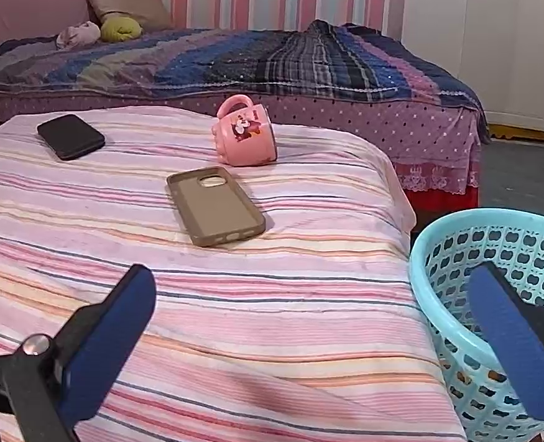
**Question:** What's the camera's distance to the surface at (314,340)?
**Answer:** about 25.5 cm

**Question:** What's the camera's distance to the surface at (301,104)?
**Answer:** about 100.7 cm

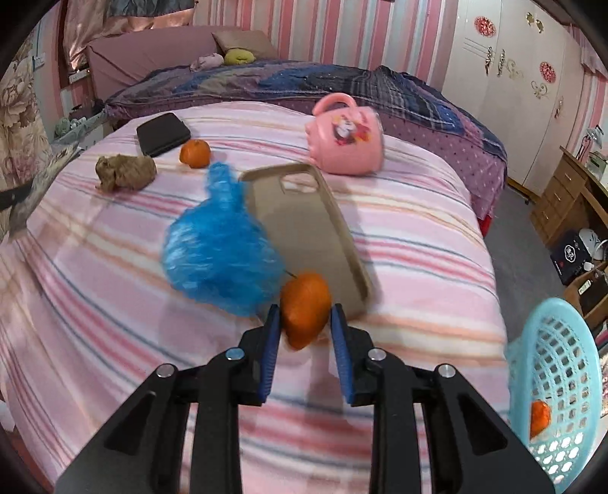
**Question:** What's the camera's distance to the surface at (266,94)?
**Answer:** about 69.4 cm

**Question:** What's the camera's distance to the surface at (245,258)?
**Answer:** about 10.2 cm

